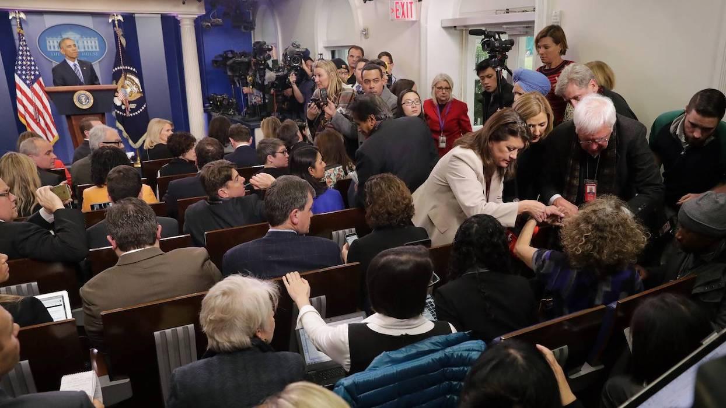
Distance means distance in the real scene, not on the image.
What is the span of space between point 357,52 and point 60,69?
5.35 m

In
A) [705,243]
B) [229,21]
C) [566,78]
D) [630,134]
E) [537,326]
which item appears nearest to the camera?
[537,326]

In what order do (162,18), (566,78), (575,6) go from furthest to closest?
(162,18), (575,6), (566,78)

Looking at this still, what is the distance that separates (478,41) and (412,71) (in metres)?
1.06

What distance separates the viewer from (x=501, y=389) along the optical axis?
1029 millimetres

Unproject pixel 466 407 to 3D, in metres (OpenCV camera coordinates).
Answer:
(0.22, 0.43, 1.04)

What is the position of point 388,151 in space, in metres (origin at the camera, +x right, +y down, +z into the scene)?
(0.17, -0.35, 3.30)

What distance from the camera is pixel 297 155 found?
3.31 metres

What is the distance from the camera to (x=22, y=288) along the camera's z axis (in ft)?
8.06

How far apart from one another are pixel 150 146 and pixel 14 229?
3.39 m

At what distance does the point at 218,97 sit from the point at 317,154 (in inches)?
301

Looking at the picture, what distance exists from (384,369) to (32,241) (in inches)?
88.0

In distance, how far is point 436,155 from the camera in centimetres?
359

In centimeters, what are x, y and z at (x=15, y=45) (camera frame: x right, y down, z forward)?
(-594, -272, 835)

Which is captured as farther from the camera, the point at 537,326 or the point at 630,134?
the point at 630,134

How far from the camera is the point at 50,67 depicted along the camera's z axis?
28.6 ft

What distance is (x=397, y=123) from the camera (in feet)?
11.0

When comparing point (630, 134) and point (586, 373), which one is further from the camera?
point (630, 134)

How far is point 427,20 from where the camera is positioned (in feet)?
22.9

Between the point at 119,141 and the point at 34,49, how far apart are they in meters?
5.15

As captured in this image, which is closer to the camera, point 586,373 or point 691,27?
point 586,373

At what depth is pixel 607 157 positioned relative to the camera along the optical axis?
2553mm

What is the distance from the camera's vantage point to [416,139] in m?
3.40
